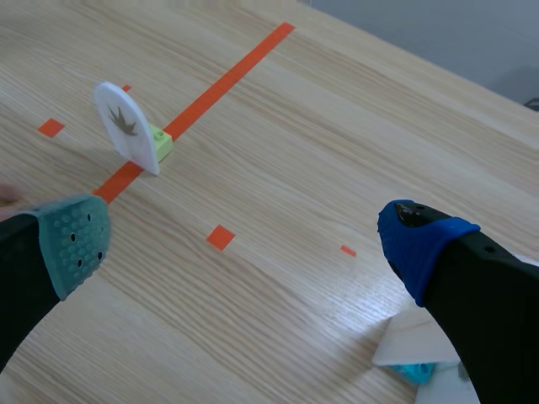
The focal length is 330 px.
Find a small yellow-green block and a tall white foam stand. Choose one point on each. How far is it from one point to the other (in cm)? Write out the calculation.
Small yellow-green block: at (162, 138), depth ≈ 33.0 cm
Tall white foam stand: at (122, 117), depth ≈ 28.2 cm
Offset in the image plane ≈ 2.0 cm
Depth offset = 33.0 - 28.2 = 4.8 cm
Total distance = sqrt(offset in the image plane^2 + depth offset^2) = sqrt(2.0^2 + 4.8^2) = 5.2 cm
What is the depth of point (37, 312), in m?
0.080
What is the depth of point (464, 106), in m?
0.444
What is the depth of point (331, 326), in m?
0.283
